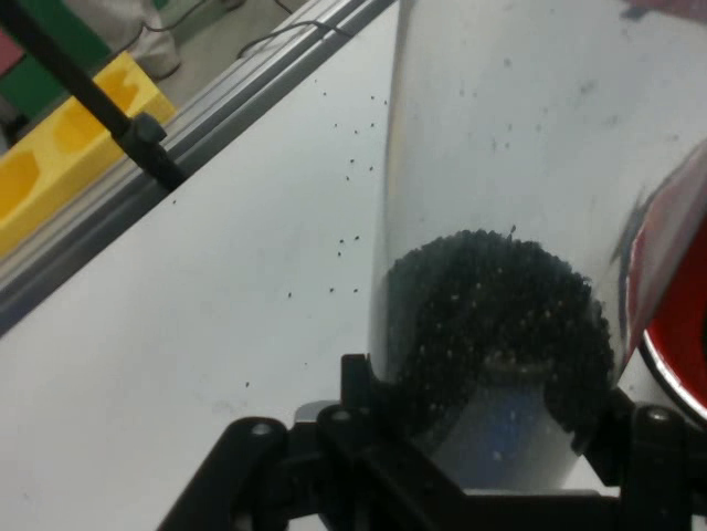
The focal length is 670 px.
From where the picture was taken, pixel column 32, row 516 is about 46cm away.
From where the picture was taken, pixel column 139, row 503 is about 42cm away.
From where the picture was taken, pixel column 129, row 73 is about 81cm away.
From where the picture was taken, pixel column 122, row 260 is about 57cm away.
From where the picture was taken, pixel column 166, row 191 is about 72cm away.
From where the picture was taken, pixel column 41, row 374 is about 54cm away.
